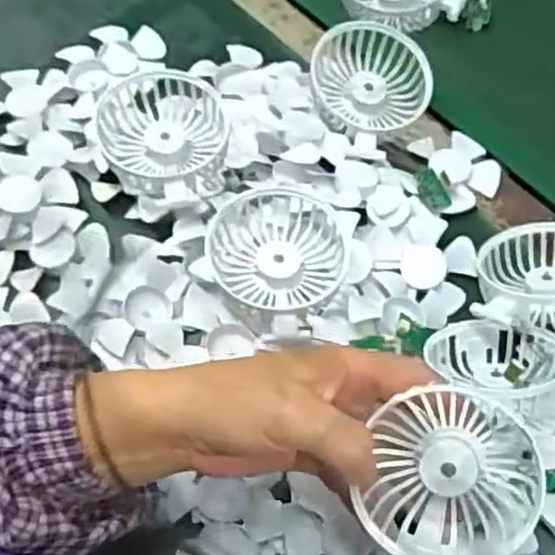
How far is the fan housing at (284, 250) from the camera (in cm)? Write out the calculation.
Opposite edges: (204, 251), (348, 251)
Actual size ~ 9.5 cm
Size in the image = 348 - 204 = 144 px
Focal length ~ 730 px
Distance from the camera = focal length * actual size / size in the image = 730 * 9.5 / 144 = 48.2 cm
